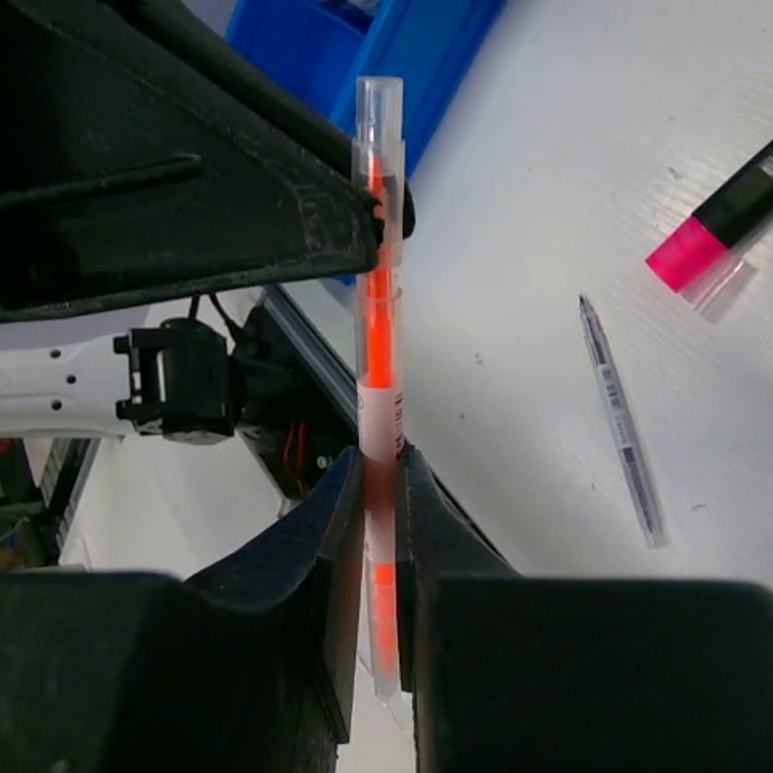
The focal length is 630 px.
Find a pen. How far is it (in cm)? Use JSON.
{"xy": [638, 479], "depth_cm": 33.8}
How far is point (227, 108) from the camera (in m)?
0.111
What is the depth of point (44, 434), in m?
0.429
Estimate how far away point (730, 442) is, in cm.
30.9
